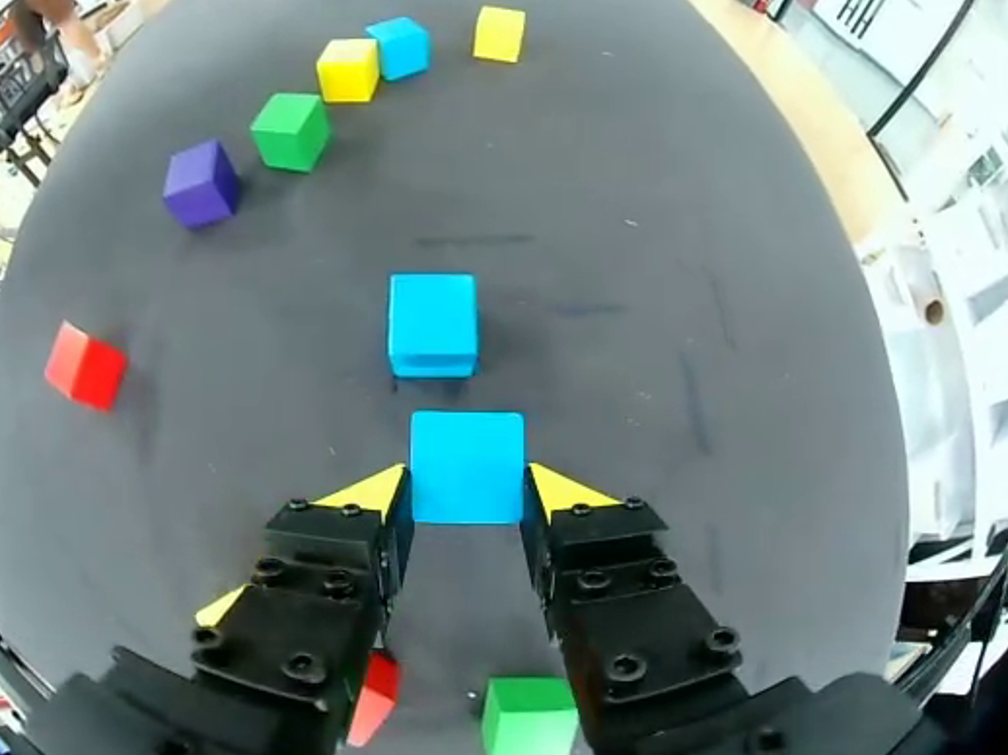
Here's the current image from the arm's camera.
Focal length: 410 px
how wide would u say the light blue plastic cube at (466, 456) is About 0.029 m
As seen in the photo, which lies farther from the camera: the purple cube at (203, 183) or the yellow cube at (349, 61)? The yellow cube
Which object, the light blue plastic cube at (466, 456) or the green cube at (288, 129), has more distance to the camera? The green cube
